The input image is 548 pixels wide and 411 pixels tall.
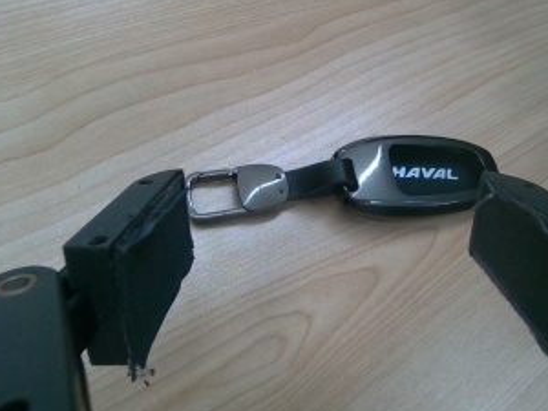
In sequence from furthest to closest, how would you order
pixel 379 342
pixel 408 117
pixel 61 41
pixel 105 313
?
pixel 408 117 > pixel 61 41 > pixel 379 342 > pixel 105 313

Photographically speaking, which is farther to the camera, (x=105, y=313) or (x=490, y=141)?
(x=490, y=141)

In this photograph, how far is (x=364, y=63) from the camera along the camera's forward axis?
0.21m

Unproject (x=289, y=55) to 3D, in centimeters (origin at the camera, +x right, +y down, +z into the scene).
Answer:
(0.8, -7.8, 20.6)

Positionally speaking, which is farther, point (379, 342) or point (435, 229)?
point (435, 229)

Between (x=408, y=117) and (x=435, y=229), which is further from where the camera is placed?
(x=408, y=117)

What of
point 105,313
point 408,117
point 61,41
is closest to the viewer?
point 105,313

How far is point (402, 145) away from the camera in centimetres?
17.8

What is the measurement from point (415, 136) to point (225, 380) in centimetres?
13.3

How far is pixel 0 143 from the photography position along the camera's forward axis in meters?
0.16

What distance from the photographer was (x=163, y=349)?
145 mm

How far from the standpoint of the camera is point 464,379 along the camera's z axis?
0.16 metres

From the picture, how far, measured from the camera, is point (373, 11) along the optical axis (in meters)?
0.23

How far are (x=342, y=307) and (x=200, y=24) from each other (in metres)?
0.15

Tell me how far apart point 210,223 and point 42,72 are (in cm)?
9.7

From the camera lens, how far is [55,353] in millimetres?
57

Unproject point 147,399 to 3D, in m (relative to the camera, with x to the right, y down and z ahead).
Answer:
(-0.043, 0.066, 0.139)

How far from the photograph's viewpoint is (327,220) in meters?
0.18

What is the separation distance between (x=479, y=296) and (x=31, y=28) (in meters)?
0.23

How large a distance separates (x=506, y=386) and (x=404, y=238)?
77 millimetres

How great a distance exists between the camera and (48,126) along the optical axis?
167 mm

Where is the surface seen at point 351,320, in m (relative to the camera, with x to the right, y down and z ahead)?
(0.032, 0.047, 0.162)

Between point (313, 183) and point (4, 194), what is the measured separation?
0.12 metres
